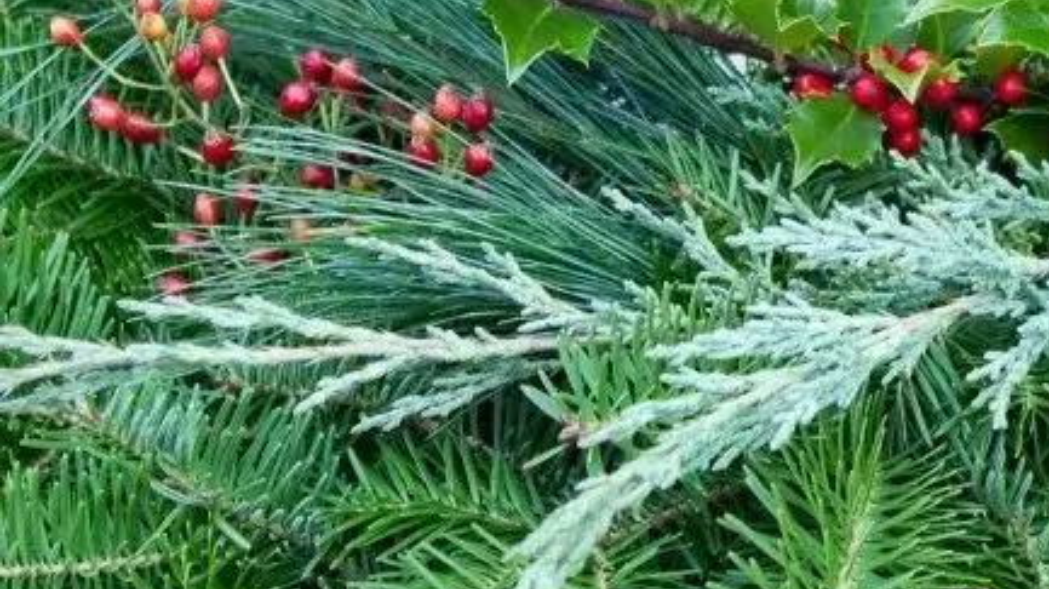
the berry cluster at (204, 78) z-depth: 715 millimeters.
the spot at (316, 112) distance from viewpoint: 742 millimeters.
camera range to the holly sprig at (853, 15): 690 millimeters.
